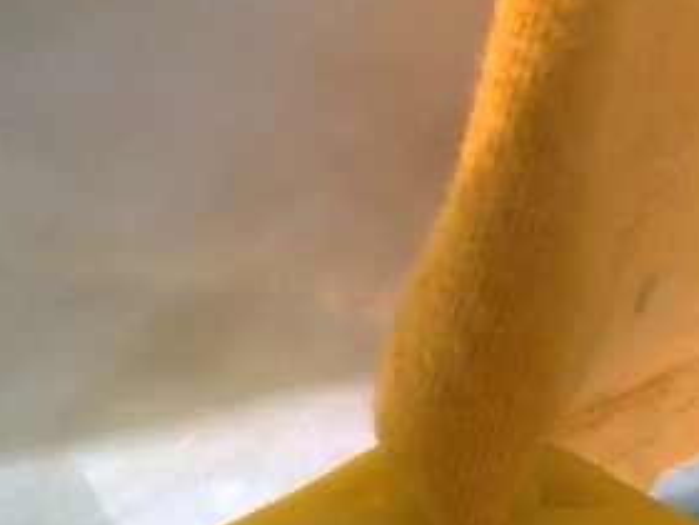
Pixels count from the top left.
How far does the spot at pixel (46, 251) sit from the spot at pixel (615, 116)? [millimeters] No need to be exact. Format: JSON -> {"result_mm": 43}
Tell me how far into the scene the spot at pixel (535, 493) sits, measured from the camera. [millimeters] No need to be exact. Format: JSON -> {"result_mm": 77}
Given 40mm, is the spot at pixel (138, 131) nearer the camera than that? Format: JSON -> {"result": false}
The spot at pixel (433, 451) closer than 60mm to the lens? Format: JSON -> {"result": false}
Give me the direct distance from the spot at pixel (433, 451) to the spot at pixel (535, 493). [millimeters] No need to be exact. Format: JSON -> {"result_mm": 9}
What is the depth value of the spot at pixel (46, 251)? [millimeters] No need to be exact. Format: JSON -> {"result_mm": 73}
